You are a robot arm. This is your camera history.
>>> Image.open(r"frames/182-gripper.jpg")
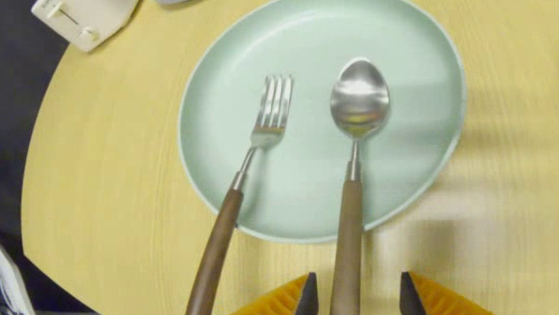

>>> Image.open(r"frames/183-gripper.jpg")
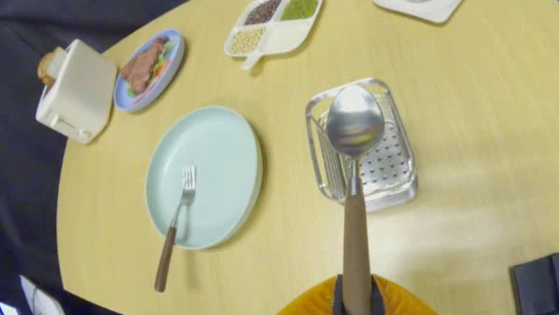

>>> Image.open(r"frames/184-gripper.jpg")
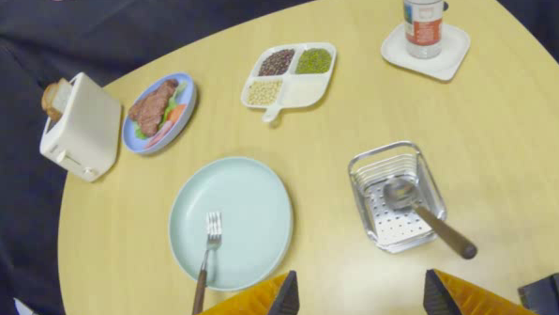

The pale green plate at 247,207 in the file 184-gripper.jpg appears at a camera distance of 41 centimeters.
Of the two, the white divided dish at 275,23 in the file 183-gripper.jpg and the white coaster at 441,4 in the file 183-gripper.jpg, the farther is the white divided dish.
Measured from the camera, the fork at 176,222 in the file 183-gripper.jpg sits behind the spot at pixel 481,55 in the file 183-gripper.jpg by 9 centimeters.
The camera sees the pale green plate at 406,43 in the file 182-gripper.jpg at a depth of 19 centimeters.
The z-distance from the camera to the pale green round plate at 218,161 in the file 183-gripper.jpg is 40 centimeters.
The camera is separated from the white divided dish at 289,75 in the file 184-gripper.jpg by 50 centimeters.
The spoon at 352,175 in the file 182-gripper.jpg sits 17 centimeters from the camera.
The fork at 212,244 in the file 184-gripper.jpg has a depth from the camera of 40 centimeters.
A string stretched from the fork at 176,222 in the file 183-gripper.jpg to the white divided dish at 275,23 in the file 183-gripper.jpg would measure 37 centimeters.
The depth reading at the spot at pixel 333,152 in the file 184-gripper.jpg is 41 centimeters.
